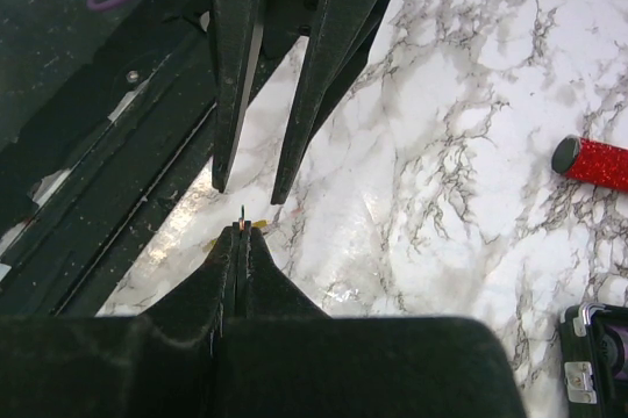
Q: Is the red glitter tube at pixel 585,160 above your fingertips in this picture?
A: Yes.
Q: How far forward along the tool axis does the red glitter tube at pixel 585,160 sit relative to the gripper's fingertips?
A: Something like 19.2 cm.
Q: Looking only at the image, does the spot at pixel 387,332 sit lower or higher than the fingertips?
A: In the image, the spot at pixel 387,332 appears lower than the fingertips.
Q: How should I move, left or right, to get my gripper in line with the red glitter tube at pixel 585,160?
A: My answer: right.
